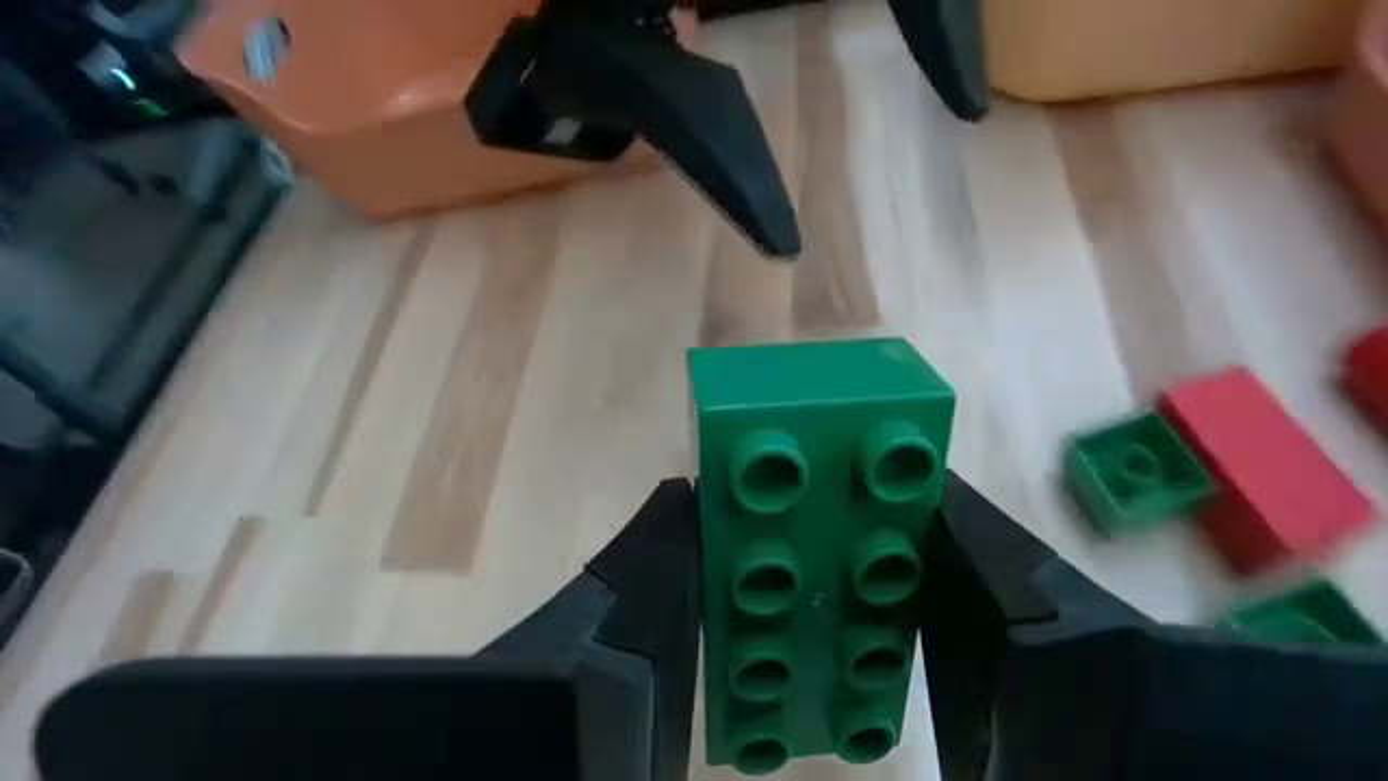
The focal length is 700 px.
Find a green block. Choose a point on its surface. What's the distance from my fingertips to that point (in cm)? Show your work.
Where the fingertips would meet: at (775, 513), depth ≈ 10.9 cm
Green block: at (1139, 480), depth ≈ 22.8 cm
Ahead = object depth − fingertip depth = 22.8 − 10.9 = 11.9 cm
Right of the fingertips ≈ 13.1 cm
Down from the fingertips ≈ 1.0 cm
Straight-line distance = √(ahead² + right² + down²) = √(11.9² + 13.1² + 1.0²) = 17.7 cm
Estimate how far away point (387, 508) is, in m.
0.319
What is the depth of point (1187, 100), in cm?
34.6
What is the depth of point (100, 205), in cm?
231.9
